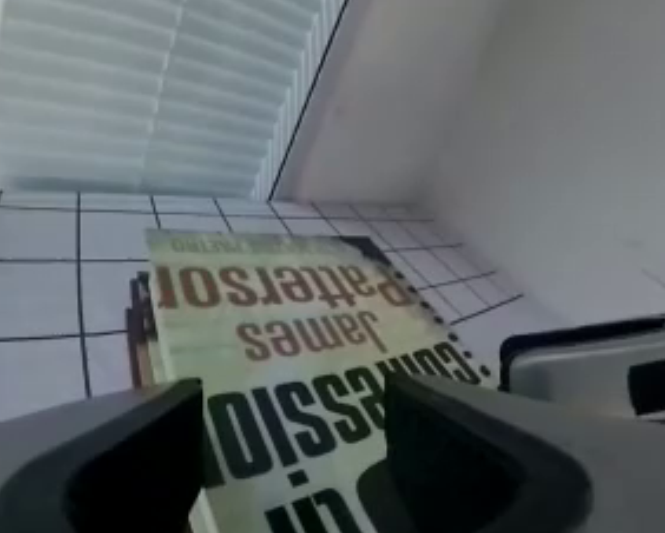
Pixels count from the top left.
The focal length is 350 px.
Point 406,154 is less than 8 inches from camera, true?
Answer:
nope
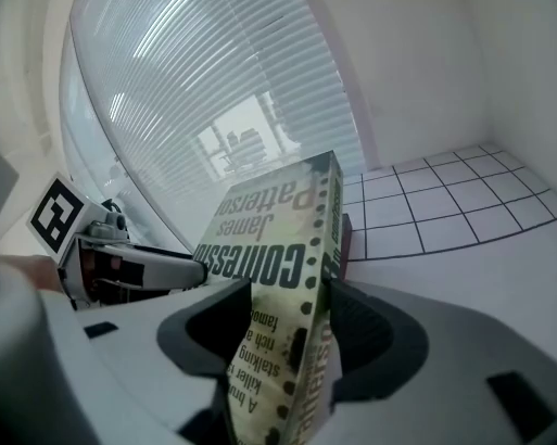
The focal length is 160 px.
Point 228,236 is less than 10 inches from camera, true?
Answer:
yep
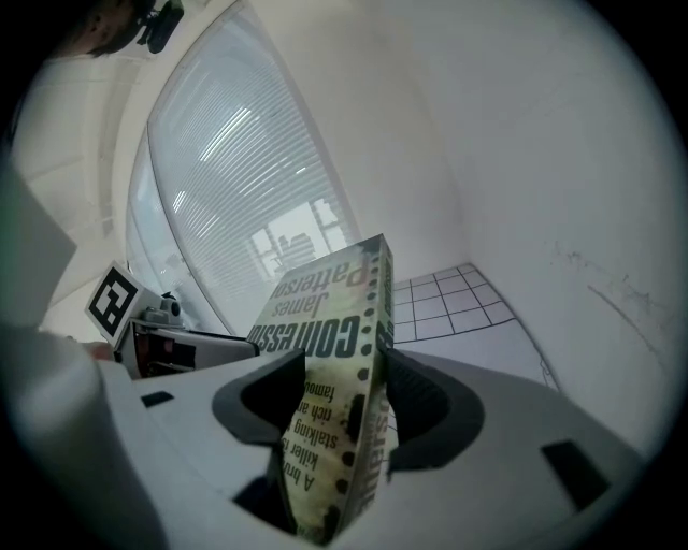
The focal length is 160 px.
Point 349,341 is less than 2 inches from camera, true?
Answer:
nope
